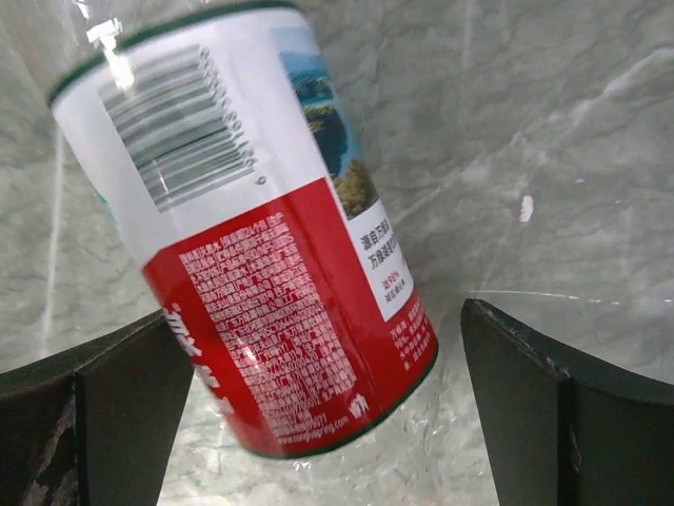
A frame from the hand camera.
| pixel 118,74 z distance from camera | 8.4 centimetres |
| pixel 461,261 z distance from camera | 14.9 centimetres |
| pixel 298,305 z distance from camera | 9.3 centimetres |
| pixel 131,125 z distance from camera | 8.7 centimetres |
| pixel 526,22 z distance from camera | 12.9 centimetres |
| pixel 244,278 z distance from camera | 9.2 centimetres |
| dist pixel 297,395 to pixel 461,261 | 7.7 centimetres |
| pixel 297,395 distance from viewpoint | 9.7 centimetres |
